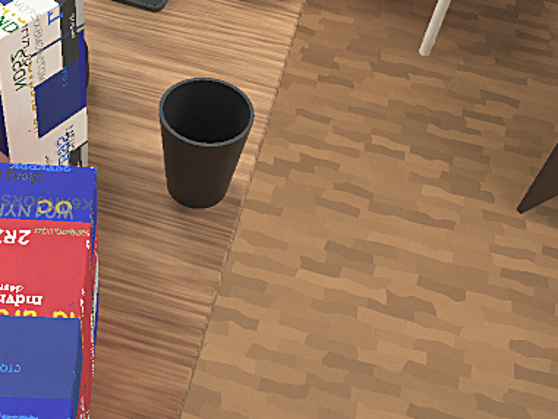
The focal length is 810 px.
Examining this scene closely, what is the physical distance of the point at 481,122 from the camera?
200.6 cm

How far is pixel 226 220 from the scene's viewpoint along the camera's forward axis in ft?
2.09

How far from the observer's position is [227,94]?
61.3 cm

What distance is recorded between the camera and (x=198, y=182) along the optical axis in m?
0.61

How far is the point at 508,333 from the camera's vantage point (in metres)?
1.65

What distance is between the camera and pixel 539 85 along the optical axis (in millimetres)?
2125
